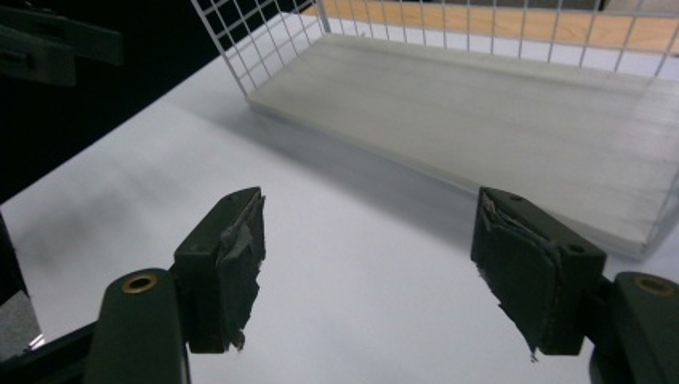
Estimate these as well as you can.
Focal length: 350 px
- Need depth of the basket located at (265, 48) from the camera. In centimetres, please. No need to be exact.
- 51 cm
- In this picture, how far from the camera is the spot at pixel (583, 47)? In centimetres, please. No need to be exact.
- 29 cm
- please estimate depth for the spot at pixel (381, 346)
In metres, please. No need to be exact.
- 0.21 m
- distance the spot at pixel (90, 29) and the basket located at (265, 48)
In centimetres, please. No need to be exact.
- 28 cm
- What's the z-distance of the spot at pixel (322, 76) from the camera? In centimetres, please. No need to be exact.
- 39 cm
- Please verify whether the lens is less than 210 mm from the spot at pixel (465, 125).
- no
